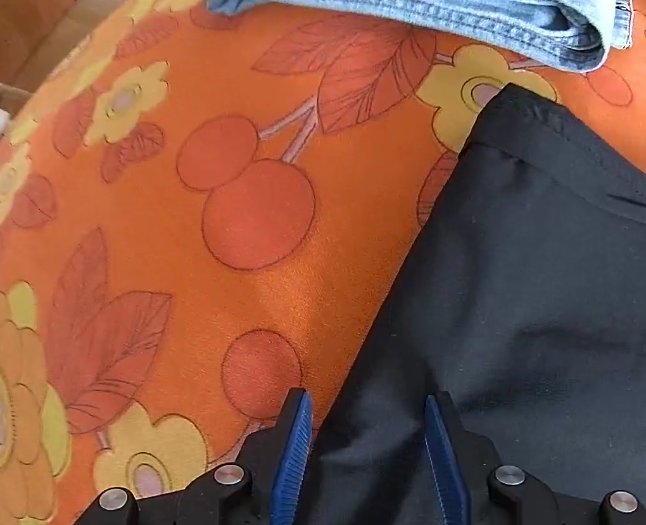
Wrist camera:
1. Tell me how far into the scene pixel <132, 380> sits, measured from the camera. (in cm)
14.5 cm
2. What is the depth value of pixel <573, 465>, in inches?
3.8 in
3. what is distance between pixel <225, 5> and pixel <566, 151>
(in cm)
20.2 cm
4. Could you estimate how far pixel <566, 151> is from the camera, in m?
0.124 m
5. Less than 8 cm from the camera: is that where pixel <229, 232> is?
no
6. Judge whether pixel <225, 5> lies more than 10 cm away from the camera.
yes
